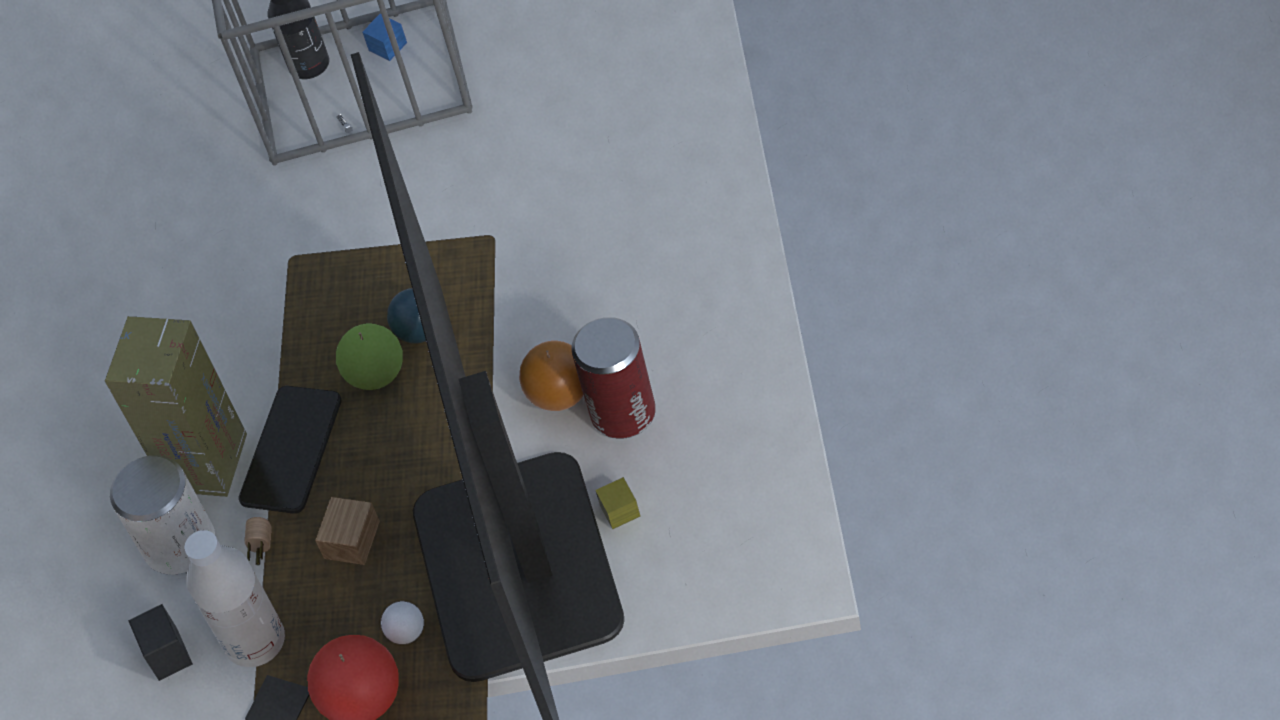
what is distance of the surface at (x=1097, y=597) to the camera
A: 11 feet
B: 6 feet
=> A
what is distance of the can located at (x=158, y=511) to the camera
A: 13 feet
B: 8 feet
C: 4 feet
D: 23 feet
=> B
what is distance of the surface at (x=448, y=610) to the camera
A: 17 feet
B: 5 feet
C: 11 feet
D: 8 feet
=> D
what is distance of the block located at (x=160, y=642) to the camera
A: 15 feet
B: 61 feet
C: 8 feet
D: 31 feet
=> C
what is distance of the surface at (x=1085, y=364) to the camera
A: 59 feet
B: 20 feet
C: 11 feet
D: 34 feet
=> C
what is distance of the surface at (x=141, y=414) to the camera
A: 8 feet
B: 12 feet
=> A
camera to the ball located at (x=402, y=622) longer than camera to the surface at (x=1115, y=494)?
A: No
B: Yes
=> A
